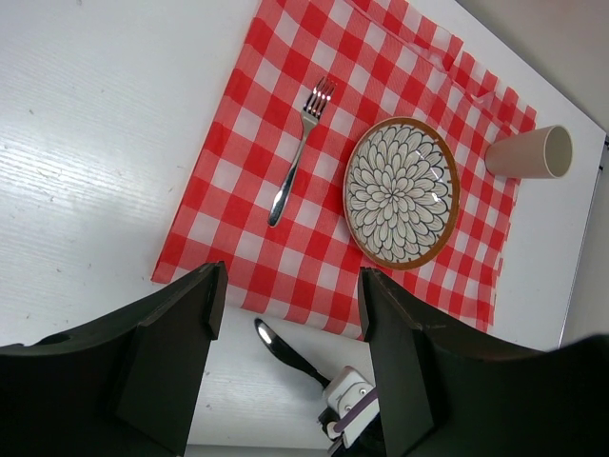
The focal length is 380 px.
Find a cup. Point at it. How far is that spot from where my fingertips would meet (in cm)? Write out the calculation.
Where the fingertips would meet: pixel (289, 273), depth ≈ 14.9 cm
Cup: pixel (540, 152), depth ≈ 53.9 cm
Forward = object depth - fingertip depth = 53.9 - 14.9 = 39.0 cm
Right of the fingertips ≈ 34.9 cm
Down from the fingertips ≈ -13.2 cm
Total distance = sqrt(forward^2 + right^2 + down^2) = sqrt(39.0^2 + 34.9^2 + (-13.2)^2) = 54.0 cm
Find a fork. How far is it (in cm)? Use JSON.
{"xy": [318, 100], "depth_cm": 46.7}
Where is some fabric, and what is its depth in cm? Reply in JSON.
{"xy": [394, 64], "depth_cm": 51.6}
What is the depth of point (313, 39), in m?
0.461
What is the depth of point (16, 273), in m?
0.342
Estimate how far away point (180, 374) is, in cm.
10.9
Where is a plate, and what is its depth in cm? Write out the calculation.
Position in the image: (401, 195)
Edges: (401, 117), (401, 268)
Size in the image = 268 - 117 = 151 px
Physical size ≈ 20.3 cm
Depth = focal length * physical size / size in the image = 380 * 20.3 / 151 = 51.1 cm
